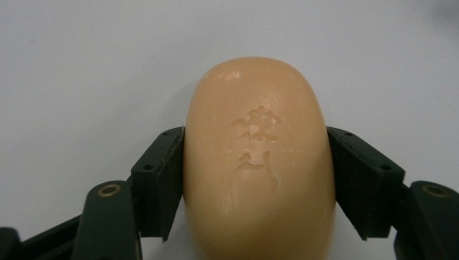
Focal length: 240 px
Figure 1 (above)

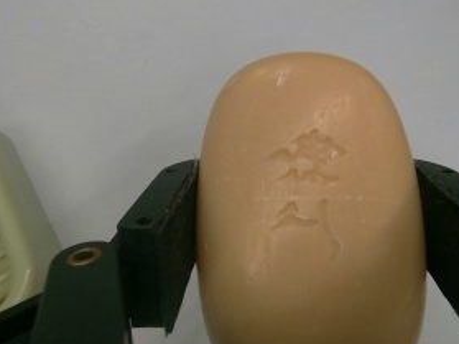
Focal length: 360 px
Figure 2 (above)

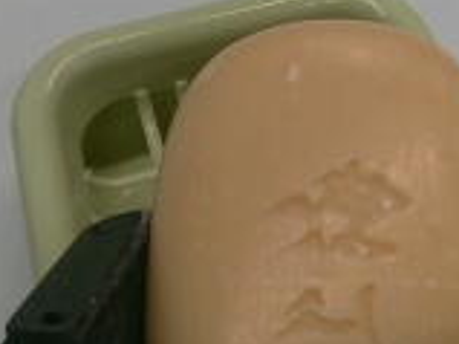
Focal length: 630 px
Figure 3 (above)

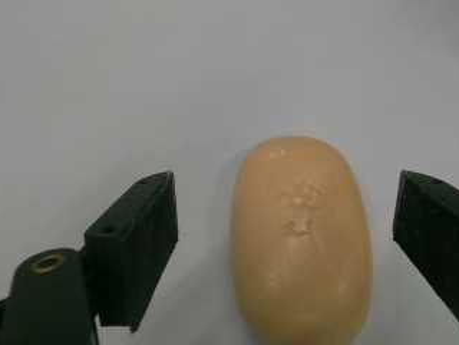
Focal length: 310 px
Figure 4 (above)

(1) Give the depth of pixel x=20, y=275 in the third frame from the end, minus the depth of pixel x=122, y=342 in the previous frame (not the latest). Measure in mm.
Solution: 61
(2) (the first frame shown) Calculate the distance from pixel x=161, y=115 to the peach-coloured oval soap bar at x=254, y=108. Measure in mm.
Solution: 71
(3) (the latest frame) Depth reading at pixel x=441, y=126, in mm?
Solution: 170
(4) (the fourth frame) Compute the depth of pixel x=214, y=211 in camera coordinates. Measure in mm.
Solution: 154
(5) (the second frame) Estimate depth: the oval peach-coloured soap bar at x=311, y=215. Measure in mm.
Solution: 71
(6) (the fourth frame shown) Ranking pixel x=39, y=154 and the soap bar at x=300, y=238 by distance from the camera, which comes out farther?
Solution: pixel x=39, y=154
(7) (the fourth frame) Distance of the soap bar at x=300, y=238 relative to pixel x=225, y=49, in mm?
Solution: 144
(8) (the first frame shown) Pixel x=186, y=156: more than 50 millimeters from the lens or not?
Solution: yes
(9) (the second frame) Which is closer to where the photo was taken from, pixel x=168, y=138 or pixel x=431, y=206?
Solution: pixel x=431, y=206
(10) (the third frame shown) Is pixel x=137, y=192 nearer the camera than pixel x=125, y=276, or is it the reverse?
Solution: pixel x=125, y=276
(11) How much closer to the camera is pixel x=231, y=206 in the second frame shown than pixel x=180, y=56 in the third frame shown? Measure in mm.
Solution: 59
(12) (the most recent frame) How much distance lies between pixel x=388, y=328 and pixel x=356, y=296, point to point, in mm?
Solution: 28
